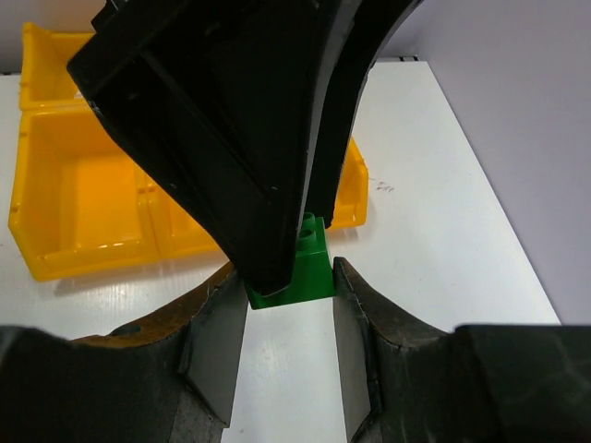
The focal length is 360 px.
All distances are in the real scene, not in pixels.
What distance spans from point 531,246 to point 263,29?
528 mm

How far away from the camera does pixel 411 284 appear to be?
0.453m

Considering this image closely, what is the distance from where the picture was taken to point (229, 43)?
89mm

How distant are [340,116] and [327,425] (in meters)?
0.332

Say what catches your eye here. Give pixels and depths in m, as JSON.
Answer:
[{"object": "green lego brick", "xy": [309, 263], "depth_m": 0.125}]

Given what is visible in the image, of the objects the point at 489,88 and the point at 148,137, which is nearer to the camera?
the point at 148,137

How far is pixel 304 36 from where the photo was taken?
8.3 cm

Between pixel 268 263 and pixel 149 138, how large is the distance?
0.050 meters

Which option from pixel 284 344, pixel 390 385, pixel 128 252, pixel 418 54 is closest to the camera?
pixel 390 385

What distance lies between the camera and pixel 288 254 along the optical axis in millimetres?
112

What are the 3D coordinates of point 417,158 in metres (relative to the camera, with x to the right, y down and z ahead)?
(0.174, -0.093, 0.548)

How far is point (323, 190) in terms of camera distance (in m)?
0.166

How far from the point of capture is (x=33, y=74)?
412mm

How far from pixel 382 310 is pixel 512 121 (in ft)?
1.682

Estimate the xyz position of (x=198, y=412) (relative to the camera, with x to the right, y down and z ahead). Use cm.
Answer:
(-2.3, 4.3, 8.0)

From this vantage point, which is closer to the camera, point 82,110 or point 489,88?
point 82,110

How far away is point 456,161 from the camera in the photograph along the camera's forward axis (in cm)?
55.8

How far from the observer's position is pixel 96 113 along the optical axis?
3.61 inches
